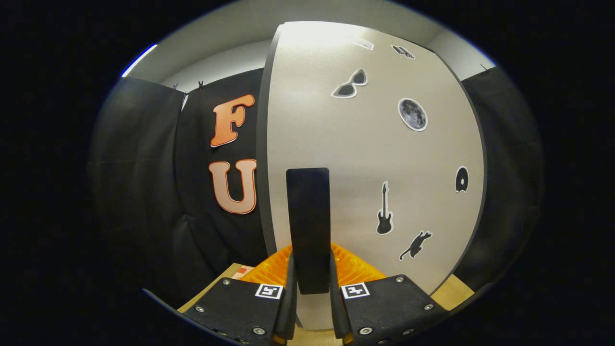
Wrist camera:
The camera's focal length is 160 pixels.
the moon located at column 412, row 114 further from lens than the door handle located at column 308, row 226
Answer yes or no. yes
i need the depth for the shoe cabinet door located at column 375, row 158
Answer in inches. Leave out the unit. 6
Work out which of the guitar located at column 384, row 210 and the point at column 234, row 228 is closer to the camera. guitar located at column 384, row 210
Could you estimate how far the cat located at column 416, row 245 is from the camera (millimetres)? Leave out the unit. 148
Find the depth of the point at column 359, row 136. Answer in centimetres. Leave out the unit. 14
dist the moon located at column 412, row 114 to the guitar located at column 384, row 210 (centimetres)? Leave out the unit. 13
